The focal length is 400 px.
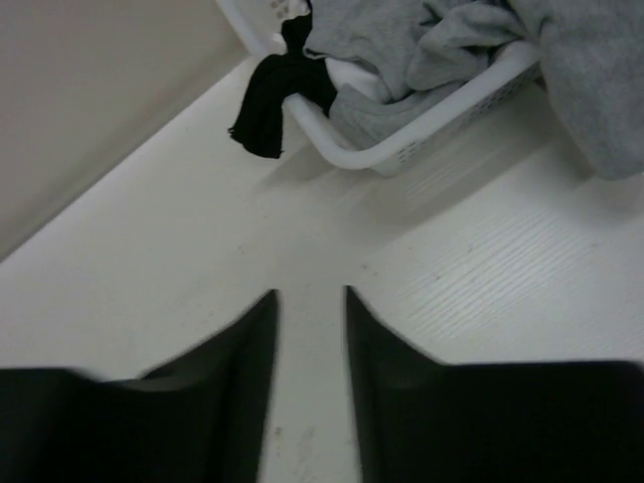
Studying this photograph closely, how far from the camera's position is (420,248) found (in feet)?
1.176

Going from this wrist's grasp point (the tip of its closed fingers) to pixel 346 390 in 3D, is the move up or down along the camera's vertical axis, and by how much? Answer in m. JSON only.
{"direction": "down", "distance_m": 0.108}

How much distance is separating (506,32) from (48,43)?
1.522 ft

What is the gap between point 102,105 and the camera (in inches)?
20.18

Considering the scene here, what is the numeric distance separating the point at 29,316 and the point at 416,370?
2.058 ft

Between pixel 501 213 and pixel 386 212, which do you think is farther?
pixel 386 212

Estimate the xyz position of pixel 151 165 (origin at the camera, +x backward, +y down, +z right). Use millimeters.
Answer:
(-534, -108, -234)

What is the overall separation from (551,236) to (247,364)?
1.023 feet

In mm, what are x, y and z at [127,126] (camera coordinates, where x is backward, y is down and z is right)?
(-551, -167, -276)

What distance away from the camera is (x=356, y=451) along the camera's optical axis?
0.259 ft

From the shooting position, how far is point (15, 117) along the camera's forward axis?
18.70 inches

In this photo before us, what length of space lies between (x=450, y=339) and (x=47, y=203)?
59.6 cm

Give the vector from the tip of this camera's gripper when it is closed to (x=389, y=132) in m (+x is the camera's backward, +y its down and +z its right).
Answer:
(-0.179, -0.113, 0.060)

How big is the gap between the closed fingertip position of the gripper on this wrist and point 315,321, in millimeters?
232

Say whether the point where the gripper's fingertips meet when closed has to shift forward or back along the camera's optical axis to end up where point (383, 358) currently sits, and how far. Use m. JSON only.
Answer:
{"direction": "back", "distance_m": 0.068}

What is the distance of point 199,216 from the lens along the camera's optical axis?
47.2cm

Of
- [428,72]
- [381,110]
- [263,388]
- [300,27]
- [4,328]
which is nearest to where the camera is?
[263,388]

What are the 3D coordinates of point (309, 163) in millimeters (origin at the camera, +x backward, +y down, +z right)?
(-434, -89, -16)

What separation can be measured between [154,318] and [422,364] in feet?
1.417

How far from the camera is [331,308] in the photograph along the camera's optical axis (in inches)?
14.69

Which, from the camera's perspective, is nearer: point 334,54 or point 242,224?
point 334,54

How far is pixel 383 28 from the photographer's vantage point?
0.328 metres

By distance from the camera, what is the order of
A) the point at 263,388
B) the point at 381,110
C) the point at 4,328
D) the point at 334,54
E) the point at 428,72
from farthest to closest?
the point at 4,328 → the point at 334,54 → the point at 381,110 → the point at 428,72 → the point at 263,388

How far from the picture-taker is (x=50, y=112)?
48.8 cm

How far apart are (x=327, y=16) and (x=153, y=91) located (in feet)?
0.896

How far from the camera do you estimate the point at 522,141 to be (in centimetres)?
35.2

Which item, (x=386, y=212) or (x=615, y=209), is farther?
(x=386, y=212)
